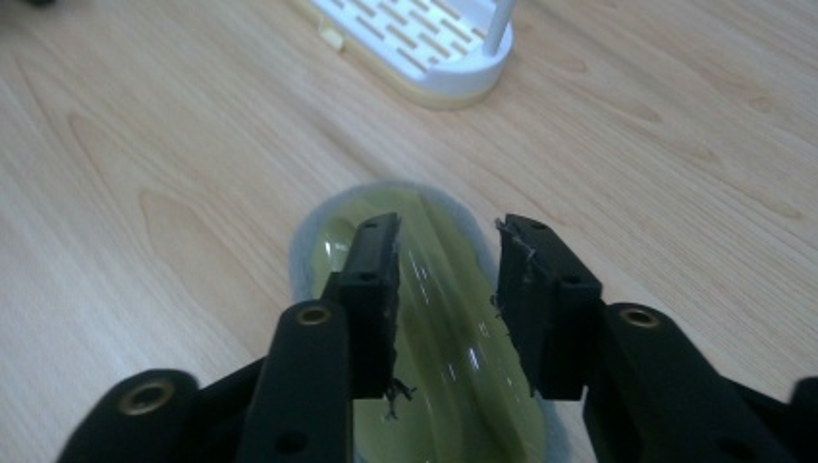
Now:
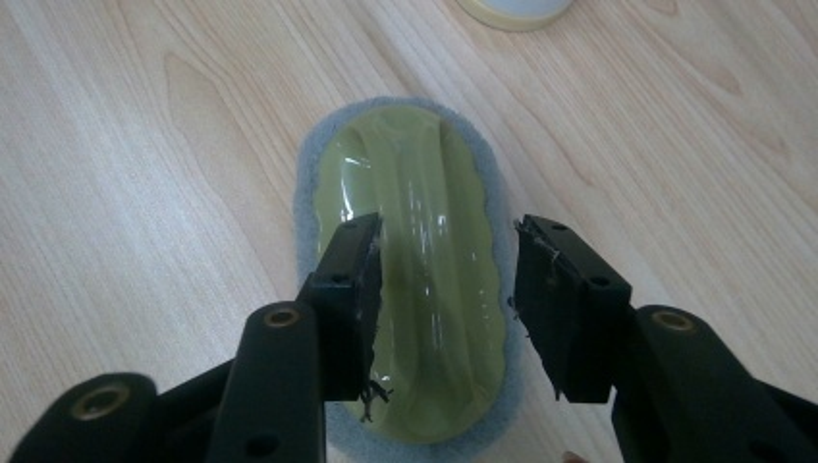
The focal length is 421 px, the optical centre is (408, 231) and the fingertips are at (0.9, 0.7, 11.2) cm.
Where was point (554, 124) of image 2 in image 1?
[515, 178]
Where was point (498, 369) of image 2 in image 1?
[538, 421]
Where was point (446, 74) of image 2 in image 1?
[408, 156]
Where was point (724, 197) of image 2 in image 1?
[682, 208]
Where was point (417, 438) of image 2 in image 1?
out of view
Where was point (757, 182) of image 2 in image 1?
[704, 189]
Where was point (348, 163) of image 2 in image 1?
[338, 250]
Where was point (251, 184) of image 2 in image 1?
[244, 296]
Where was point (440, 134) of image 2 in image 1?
[423, 204]
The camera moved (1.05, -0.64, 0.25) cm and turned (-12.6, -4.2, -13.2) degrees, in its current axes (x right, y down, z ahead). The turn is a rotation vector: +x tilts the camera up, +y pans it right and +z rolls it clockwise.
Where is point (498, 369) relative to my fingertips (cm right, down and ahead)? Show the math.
Same point in image 1: (538, 421)
Lens distortion: small
Without the rotation = (538, 421) rotated by (12.6, 4.2, 13.2) degrees = (527, 347)
Parallax in x = 527 - 498 = 29 px
Pixels from centre = 527 - 408 = 119 px
Depth = (focal length · move right - pixels from centre · move ahead) / parallax = (421 · 1.05 - 119 · 0.25) / 29 = (442.05 - 29.75) / 29 = 412.3 / 29 = 14.2 cm
Right of the camera = (x - centre x) · depth / focal length = (498 - 408) · 14.2 / 421 = 3.0 cm
Down from the camera = (y - centre y) · depth / focal length = (369 - 231) · 14.2 / 421 = 4.7 cm
Offset = (right, down, depth) - fingertips = (3.0, 4.7, 14.2) - (0.9, 0.7, 11.2) = (2.1, 4.0, 3.0) cm
Between the fingers? no
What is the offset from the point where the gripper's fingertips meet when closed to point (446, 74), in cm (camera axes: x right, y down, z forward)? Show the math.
Same point in image 1: (408, 156)
Lens distortion: small
Without the rotation = (408, 156) rotated by (12.6, 4.2, 13.2) degrees = (469, 61)
Parallax in x = 469 - 446 = 23 px
Pixels from centre = 469 - 408 = 61 px
Depth = (focal length · move right - pixels from centre · move ahead) / parallax = (421 · 1.05 - 61 · 0.25) / 23 = (442.05 - 15.25) / 23 = 426.8 / 23 = 18.6 cm
Right of the camera = (x - centre x) · depth / focal length = (446 - 408) · 18.6 / 421 = 1.7 cm
Down from the camera = (y - centre y) · depth / focal length = (74 - 231) · 18.6 / 421 = -6.9 cm
Offset = (right, down, depth) - fingertips = (1.7, -6.9, 18.6) - (0.9, 0.7, 11.2) = (0.8, -7.6, 7.4) cm
Between the fingers? no
